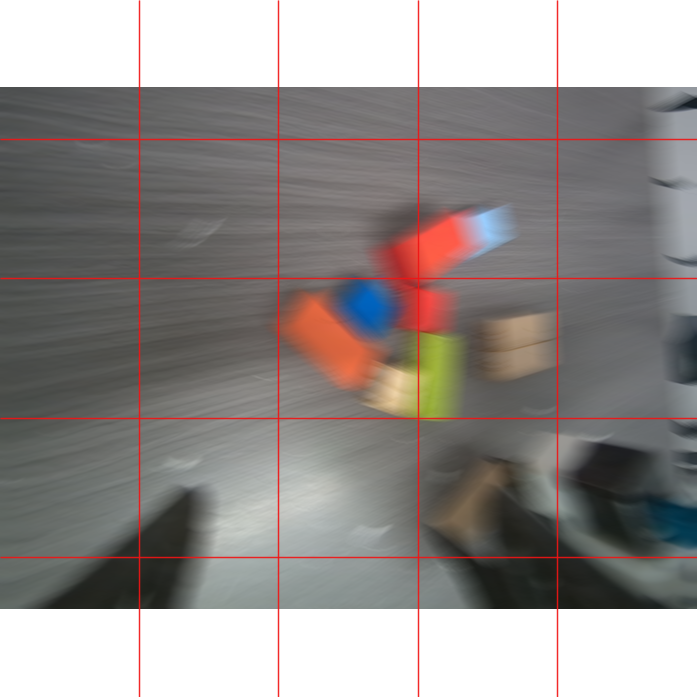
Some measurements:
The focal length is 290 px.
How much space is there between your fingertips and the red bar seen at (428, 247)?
about 16.1 cm

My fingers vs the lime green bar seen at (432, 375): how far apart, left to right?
7.0 cm right

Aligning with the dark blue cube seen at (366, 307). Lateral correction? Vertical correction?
2.0 cm right, then 1.8 cm up

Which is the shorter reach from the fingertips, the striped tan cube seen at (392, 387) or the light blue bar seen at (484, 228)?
the striped tan cube

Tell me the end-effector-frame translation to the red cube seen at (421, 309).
6.1 cm right, then 0.9 cm up, then 13.6 cm forward

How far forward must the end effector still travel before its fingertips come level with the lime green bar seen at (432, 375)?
about 11.9 cm

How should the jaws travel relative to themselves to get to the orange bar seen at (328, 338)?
0.5 cm left, then 0.7 cm up, then 9.8 cm forward

